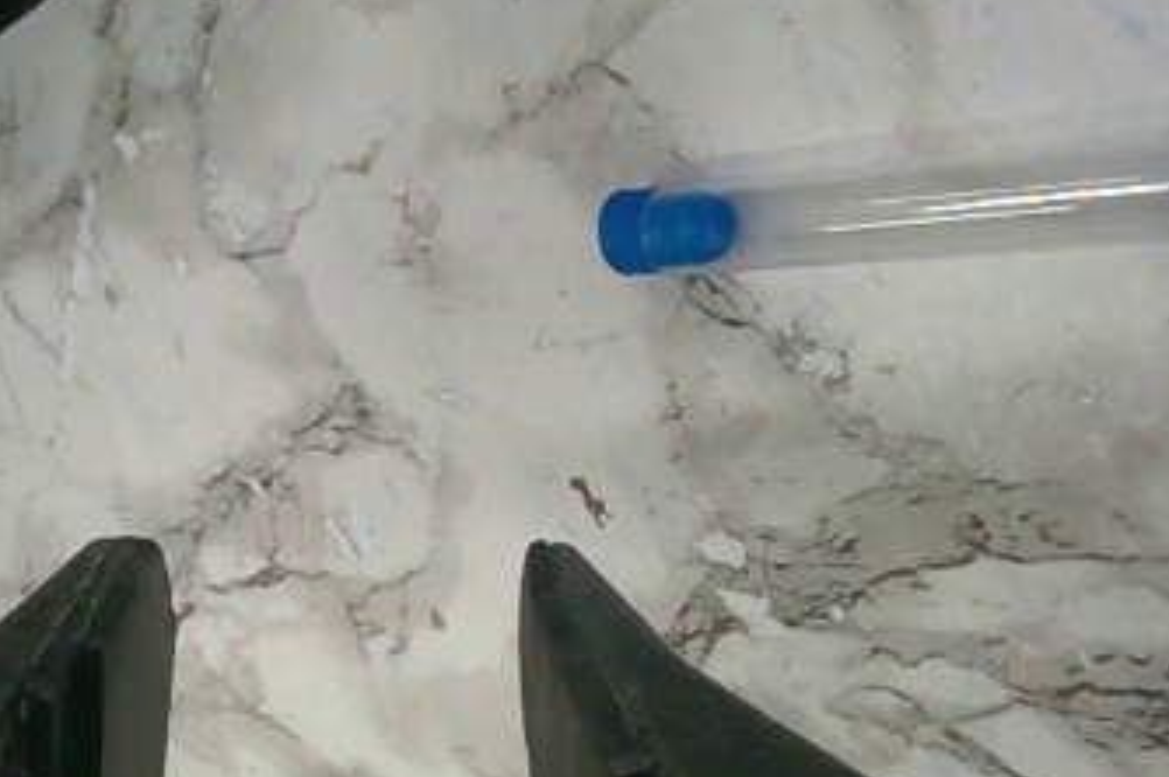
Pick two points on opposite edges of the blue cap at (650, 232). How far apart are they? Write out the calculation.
Actual size ≈ 1.9 cm
Endpoints: (600, 232), (736, 232)
Size in the image = 736 - 600 = 136 px
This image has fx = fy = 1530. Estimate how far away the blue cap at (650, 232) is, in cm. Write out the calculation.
Depth = focal length · actual size / size in the image = 1530 · 1.9 / 136 = 21.4 cm
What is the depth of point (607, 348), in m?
0.240
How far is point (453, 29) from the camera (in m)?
0.243
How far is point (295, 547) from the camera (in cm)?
32.0
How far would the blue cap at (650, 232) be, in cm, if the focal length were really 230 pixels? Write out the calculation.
Depth = focal length · actual size / size in the image = 230 · 1.9 / 136 = 3.2 cm
